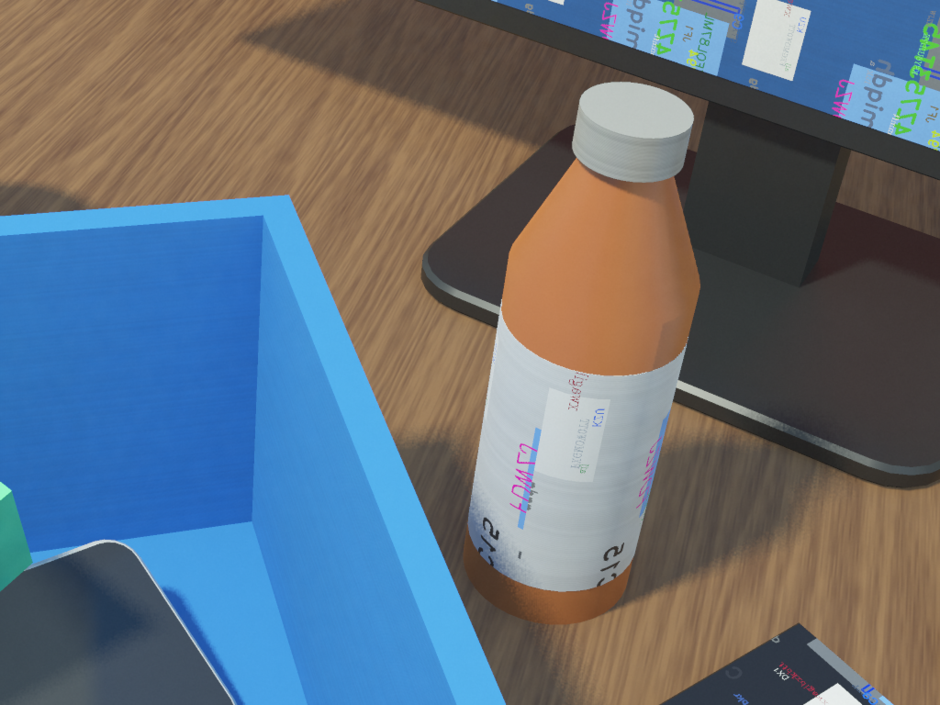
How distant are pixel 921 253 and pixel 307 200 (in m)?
0.27

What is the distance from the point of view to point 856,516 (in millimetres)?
535

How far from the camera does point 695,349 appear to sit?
586 mm

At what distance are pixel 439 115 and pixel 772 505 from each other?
0.930 ft

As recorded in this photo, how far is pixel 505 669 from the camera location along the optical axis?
461mm

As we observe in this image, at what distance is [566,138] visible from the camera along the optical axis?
2.315ft

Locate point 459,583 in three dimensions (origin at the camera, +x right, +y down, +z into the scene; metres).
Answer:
(-0.003, 0.073, 0.487)

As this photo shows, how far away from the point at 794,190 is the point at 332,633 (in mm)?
300

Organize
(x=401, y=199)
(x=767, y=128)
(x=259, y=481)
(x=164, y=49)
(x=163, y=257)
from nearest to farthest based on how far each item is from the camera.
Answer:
(x=163, y=257) → (x=259, y=481) → (x=767, y=128) → (x=401, y=199) → (x=164, y=49)

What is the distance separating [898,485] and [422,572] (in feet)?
0.91

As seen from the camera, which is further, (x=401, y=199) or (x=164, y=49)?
(x=164, y=49)

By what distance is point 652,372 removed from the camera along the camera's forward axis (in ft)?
1.39

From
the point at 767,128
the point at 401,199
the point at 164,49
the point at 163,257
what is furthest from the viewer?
the point at 164,49

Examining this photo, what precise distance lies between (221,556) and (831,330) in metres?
0.26

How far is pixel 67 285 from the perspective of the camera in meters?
0.42

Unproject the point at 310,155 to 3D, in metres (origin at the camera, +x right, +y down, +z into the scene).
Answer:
(-0.071, -0.088, 0.687)

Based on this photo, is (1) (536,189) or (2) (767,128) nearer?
(2) (767,128)

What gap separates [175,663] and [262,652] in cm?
3.5

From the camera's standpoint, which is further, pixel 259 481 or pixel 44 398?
pixel 259 481

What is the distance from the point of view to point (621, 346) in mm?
412

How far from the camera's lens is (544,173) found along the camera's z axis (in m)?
0.68

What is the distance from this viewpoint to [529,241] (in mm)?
419

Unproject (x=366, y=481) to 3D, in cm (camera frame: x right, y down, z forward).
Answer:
(-2.3, 2.9, 34.5)
